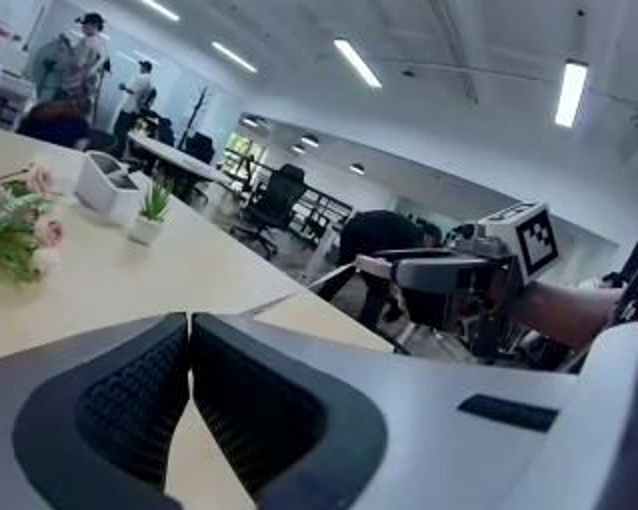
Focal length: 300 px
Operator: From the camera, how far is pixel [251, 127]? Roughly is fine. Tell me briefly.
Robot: It's about 5.2 metres away.
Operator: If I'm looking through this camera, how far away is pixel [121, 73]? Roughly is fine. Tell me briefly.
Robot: 3.5 metres from the camera.
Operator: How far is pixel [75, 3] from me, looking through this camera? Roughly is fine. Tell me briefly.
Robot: About 2.6 metres.
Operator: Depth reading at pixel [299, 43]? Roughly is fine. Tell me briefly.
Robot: Looks like 4.8 metres.
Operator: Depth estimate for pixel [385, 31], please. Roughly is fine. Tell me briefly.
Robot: The depth is 3.9 metres.
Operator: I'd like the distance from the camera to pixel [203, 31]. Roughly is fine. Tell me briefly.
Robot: Close to 4.1 metres.
